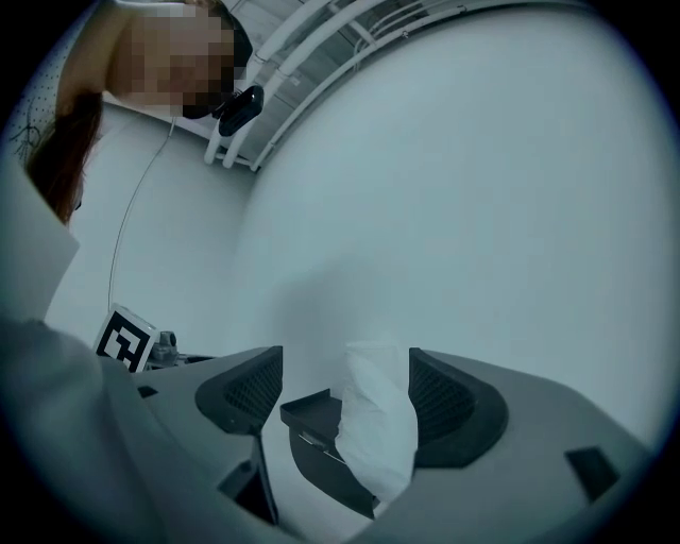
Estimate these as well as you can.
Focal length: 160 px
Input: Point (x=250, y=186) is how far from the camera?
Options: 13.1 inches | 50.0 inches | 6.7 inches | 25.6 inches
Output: 50.0 inches
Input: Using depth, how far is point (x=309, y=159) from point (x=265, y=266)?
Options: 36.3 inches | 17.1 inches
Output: 17.1 inches
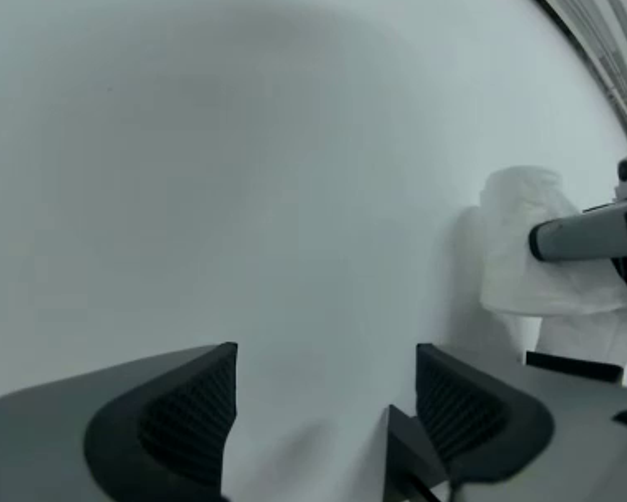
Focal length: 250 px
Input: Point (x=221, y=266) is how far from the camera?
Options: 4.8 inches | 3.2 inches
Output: 4.8 inches
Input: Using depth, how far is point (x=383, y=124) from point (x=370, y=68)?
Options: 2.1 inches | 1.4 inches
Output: 2.1 inches
